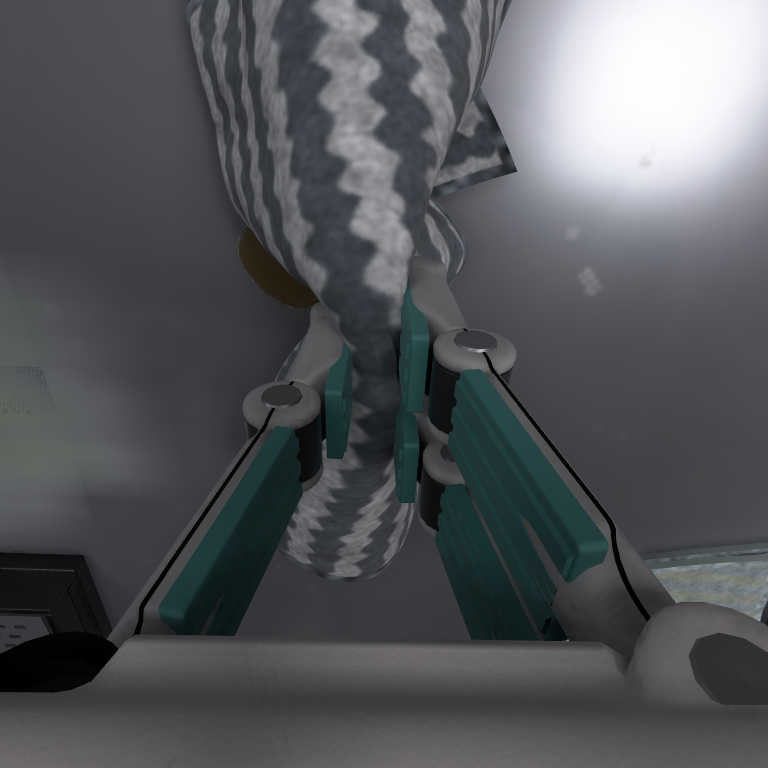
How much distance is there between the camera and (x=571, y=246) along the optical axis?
7.57 inches

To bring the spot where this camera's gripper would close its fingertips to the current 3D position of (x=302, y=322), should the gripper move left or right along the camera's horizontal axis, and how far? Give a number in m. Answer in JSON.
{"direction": "left", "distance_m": 0.032}

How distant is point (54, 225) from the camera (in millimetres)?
187

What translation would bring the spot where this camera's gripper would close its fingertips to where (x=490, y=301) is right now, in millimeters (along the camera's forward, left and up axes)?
(74, -46, 27)

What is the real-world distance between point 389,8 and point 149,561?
0.293 meters

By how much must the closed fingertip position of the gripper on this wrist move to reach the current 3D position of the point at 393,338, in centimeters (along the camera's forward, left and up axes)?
(-2.1, -0.4, 0.3)

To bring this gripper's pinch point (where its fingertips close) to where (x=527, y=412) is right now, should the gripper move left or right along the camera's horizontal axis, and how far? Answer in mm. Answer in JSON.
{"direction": "right", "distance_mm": 23}

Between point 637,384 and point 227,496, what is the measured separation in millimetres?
207

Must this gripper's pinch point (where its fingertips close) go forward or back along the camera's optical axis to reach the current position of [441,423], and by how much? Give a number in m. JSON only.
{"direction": "back", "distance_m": 0.038}

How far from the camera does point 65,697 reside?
3.7cm

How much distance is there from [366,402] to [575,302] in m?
0.125

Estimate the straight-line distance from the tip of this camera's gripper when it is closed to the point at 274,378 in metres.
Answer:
0.104

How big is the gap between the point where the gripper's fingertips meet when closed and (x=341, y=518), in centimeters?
5.2

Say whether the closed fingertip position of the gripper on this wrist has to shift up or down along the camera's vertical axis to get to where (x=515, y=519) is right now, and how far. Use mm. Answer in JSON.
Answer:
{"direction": "down", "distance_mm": 25}

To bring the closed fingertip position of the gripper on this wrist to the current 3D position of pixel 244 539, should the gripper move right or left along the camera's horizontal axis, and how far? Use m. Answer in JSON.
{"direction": "left", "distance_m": 0.018}

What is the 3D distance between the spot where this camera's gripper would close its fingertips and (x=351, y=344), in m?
0.017

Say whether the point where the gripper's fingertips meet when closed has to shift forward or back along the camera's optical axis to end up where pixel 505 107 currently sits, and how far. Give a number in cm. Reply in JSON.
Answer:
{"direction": "forward", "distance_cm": 3.7}

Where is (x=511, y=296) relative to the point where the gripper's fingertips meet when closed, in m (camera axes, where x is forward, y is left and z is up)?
(0.073, -0.055, 0.029)

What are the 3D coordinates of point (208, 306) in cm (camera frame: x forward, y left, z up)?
(20.5, 7.3, 3.2)

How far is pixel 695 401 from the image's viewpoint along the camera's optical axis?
0.756 feet
